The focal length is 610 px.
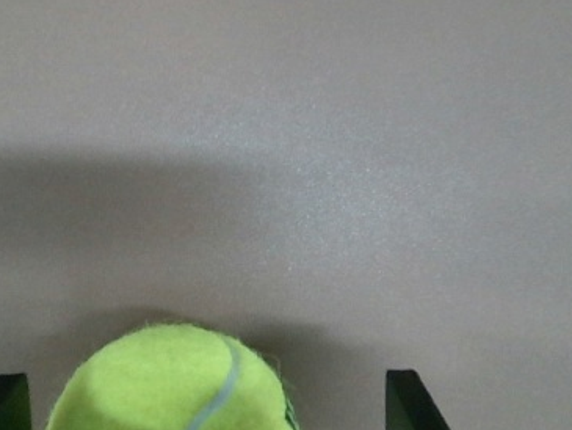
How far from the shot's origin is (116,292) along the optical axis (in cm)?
19.4

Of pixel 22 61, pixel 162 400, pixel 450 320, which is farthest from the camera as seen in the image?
pixel 450 320

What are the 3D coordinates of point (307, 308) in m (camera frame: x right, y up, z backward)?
(0.007, -0.030, -0.205)

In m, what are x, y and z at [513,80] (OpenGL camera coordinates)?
(0.079, 0.047, -0.212)

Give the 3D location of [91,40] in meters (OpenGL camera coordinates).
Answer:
(-0.063, 0.056, -0.188)

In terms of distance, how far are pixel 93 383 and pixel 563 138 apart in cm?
17.4

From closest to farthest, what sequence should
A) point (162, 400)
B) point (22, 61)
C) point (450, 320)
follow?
1. point (162, 400)
2. point (22, 61)
3. point (450, 320)

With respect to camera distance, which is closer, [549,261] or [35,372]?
[35,372]

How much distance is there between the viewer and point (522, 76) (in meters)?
0.21

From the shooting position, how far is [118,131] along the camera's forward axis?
0.19 m

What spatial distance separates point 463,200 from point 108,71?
126mm

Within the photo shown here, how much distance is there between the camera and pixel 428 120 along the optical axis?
208mm

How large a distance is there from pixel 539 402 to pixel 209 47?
0.17 metres

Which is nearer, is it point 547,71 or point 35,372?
point 35,372

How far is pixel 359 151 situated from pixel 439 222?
1.45 inches

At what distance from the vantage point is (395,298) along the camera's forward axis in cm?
21.0

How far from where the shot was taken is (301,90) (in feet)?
0.66

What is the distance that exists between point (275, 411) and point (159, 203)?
0.07m

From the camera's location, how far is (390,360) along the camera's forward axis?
21.1cm

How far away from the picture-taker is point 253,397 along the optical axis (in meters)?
0.17

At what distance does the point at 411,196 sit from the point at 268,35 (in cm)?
7.2

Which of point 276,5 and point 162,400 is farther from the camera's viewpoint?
point 276,5

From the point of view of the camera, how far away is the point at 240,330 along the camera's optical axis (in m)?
0.20
